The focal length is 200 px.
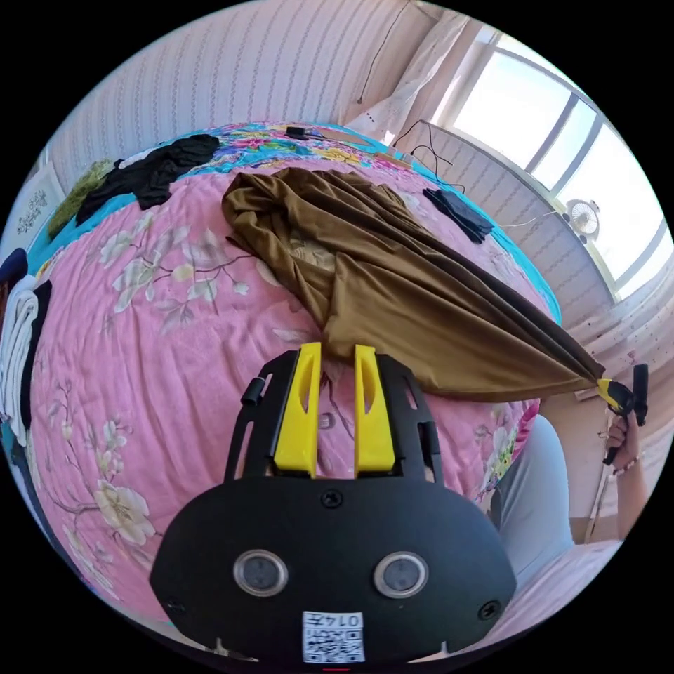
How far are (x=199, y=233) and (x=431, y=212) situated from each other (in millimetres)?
559

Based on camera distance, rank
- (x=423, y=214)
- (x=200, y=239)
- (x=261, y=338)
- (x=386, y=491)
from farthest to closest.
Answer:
(x=423, y=214) → (x=200, y=239) → (x=261, y=338) → (x=386, y=491)

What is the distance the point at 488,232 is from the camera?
0.54m

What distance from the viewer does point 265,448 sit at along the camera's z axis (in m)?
0.06

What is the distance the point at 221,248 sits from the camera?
233 mm

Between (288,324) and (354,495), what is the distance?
0.607 feet

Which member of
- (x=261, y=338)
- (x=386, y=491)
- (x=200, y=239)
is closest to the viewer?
(x=386, y=491)

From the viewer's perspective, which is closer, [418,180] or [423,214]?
[423,214]

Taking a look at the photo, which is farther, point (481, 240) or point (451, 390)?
point (481, 240)

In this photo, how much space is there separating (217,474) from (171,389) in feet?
0.30

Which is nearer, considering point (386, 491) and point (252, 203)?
point (386, 491)

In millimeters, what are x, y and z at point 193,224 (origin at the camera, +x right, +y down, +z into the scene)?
(-238, -195, 233)

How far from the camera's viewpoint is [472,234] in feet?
1.53

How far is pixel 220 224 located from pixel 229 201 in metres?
0.05

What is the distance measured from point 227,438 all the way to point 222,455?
0.63 inches

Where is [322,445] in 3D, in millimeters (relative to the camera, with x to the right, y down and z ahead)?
(-15, 88, 160)

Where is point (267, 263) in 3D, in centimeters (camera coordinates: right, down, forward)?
(-9.7, -10.8, 24.1)

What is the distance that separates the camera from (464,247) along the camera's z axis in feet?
1.36

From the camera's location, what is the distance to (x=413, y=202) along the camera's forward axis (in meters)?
0.44

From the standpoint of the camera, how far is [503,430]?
21.6 centimetres

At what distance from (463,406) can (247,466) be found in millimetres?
245

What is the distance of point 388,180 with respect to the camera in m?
0.49

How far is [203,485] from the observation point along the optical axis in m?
0.12
